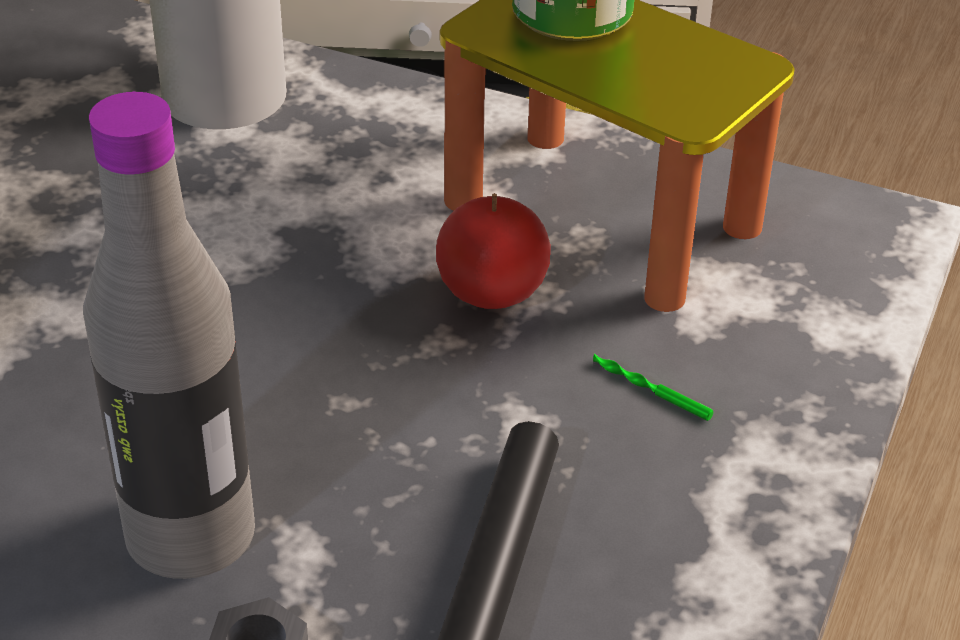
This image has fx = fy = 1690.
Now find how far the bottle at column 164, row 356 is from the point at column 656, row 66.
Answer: I'd say 337 millimetres.
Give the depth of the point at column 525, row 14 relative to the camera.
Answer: That's 902 millimetres.
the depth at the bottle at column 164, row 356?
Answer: Maybe 675 millimetres.
